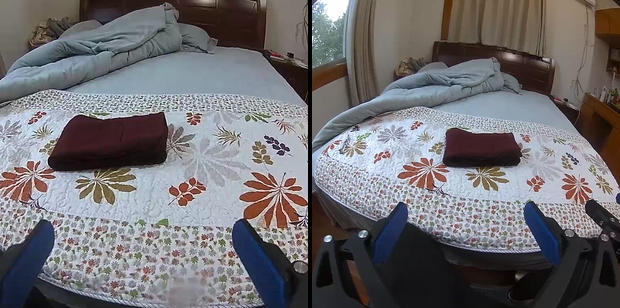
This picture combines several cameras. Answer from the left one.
<question>How long is the pants near x=112, y=141 please?</question>
<answer>about 32.6 cm</answer>
